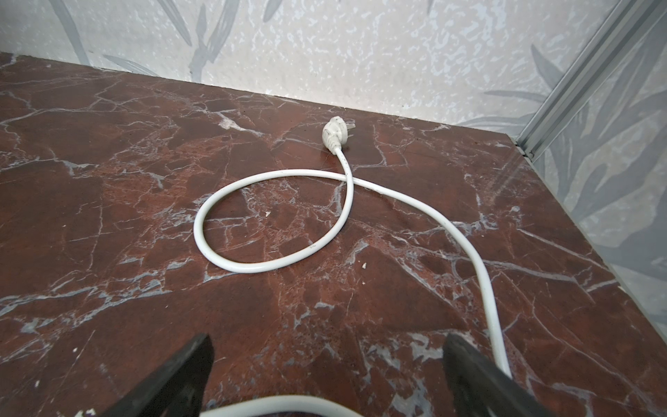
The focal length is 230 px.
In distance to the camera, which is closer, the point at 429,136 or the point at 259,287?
the point at 259,287

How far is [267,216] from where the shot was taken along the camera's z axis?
0.227m

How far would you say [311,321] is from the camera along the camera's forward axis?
0.170 m

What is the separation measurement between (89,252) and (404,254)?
0.858 ft

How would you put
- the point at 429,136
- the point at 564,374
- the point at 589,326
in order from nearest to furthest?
the point at 564,374, the point at 589,326, the point at 429,136

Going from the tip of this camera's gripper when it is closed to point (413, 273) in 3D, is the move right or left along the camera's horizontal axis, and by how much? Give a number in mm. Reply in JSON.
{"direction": "right", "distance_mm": 76}

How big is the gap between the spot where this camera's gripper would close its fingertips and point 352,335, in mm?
80

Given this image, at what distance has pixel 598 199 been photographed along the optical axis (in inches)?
12.51

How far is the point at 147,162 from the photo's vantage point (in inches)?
10.14

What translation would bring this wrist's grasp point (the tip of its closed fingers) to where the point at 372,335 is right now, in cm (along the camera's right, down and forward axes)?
(3.3, 3.3, 7.3)

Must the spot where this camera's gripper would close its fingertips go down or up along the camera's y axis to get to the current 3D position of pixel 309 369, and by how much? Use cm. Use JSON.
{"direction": "down", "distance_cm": 4.5}

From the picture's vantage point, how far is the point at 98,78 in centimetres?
36.7

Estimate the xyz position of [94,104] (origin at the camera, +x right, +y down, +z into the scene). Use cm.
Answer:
(-31.5, -13.4, 31.8)

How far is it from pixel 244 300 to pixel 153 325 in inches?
2.30

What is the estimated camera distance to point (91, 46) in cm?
40.6

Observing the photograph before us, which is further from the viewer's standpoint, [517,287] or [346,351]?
[517,287]

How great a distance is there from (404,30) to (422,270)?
1.099ft

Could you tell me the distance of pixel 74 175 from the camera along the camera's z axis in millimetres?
234

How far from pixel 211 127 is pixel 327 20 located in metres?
0.229

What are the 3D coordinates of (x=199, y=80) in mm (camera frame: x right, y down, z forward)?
(-229, -219, 426)

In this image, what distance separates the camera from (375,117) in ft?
1.253

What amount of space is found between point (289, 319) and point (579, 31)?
51.5cm

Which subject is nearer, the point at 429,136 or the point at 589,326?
the point at 589,326

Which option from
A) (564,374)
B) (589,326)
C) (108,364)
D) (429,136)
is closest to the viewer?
(108,364)

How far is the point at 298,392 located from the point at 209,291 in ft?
0.298

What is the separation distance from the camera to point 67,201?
0.702 ft

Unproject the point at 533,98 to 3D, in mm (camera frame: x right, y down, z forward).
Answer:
(346, -173, 389)
